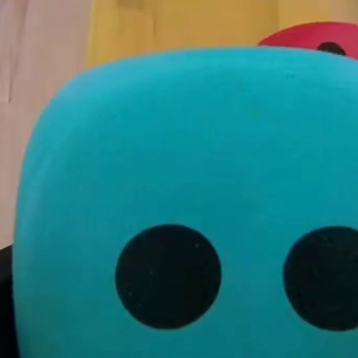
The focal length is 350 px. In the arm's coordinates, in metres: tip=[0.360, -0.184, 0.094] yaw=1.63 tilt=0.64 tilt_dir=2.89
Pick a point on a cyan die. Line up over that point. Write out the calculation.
Cyan die: pixel (237, 200)
Going straight down, the gripper lands at: (218, 228)
Offset right in the picture ≈ -0.014 m (as if seen from straight overhead; perspective puts the point's pixel right of the landing spot)
Offset up in the picture ≈ 0.000 m
Picture right, in the arm's axes = (cos(yaw), sin(yaw)) = (cos(1.63), sin(1.63)) = (-0.059, 0.998)
Picture up, in the arm's axes = (-sin(yaw), cos(yaw)) = (-0.998, -0.059)
Move = offset right * picture right + offset up * picture up = -0.014 * (-0.059, 0.998) + 0.000 * (-0.998, -0.059) = (0.001, -0.014) m
Goal = tip + move = (0.360, -0.184) + (0.001, -0.014) = (0.361, -0.198) m
Length of the move = sqrt(0.001^2 + (-0.014)^2) = 0.014 m
Already lined up (within 0.02 m)? 0.014 < 0.02, so yes
